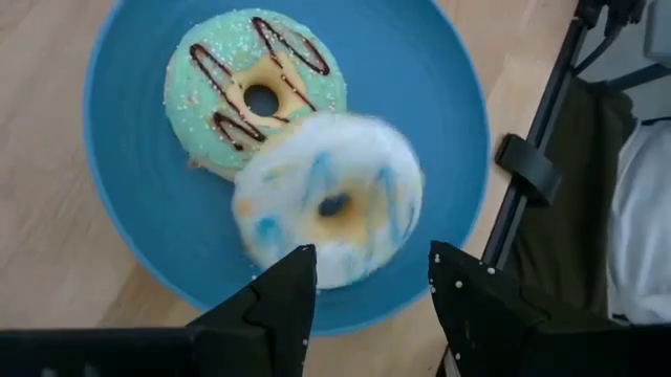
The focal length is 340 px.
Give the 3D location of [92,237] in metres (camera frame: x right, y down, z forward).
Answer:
(-0.115, 0.021, 0.157)

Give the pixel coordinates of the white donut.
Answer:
(330,204)

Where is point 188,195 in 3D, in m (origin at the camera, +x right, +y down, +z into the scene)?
(-0.075, 0.001, 0.169)

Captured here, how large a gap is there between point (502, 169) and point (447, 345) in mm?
130

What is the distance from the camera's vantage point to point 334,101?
7.04 inches

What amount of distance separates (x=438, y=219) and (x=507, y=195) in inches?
3.14

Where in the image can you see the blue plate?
(127, 209)

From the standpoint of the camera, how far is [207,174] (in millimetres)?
173

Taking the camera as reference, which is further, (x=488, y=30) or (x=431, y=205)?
(x=488, y=30)

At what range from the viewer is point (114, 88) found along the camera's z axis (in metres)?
0.147

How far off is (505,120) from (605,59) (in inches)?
5.08

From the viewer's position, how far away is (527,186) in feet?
0.826

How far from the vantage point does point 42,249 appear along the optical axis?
0.150 meters

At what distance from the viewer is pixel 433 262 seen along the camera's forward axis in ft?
0.325

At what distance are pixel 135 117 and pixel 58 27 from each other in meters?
0.055

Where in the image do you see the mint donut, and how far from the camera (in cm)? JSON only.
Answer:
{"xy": [252, 89], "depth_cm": 17.3}

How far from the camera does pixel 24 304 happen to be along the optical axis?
148 mm

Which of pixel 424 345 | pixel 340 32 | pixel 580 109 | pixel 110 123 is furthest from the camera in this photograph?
pixel 580 109

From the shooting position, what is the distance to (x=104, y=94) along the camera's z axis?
0.143m

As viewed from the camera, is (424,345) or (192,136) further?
(424,345)
